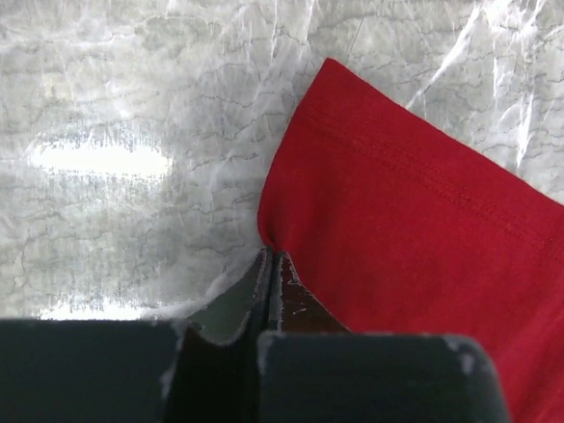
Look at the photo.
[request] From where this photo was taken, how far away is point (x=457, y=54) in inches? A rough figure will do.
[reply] 6 in.
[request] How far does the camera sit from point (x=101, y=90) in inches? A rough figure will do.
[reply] 5 in.
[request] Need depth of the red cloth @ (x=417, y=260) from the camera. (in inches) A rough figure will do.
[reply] 7 in.
